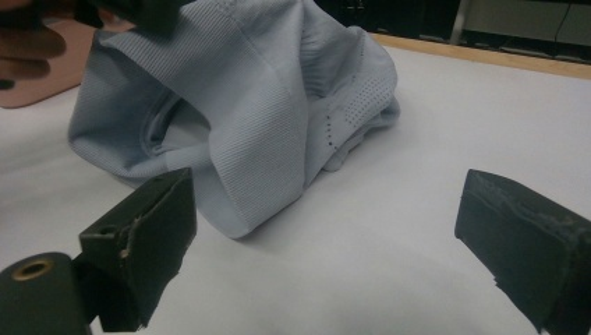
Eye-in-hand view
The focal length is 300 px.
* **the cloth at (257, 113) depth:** 17.8 centimetres
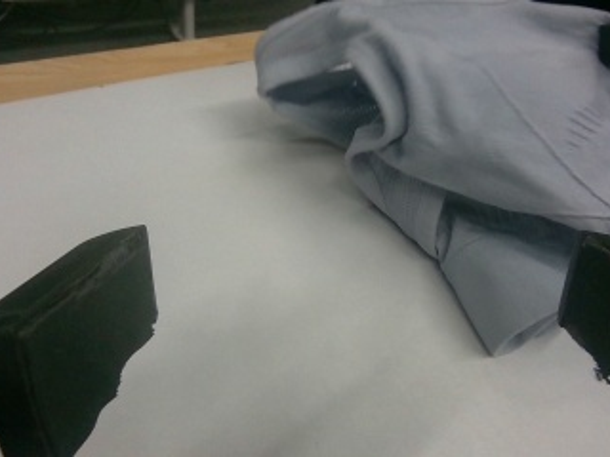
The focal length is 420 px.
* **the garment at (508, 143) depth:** 20.2 centimetres
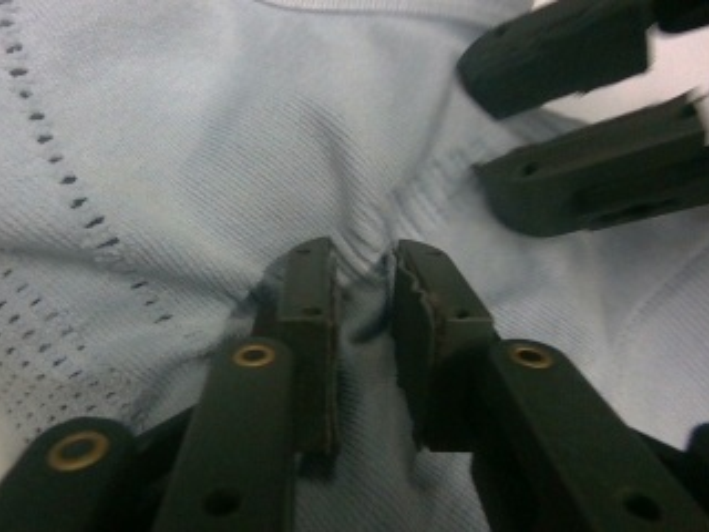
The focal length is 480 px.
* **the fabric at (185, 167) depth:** 9.1 centimetres
